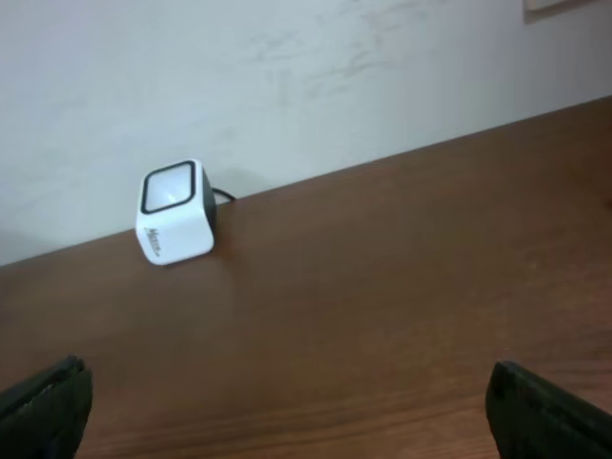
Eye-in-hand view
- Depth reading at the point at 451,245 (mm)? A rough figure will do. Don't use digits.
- four hundred millimetres
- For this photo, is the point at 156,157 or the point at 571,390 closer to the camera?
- the point at 571,390
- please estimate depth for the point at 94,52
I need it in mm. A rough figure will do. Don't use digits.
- five hundred twenty-five millimetres
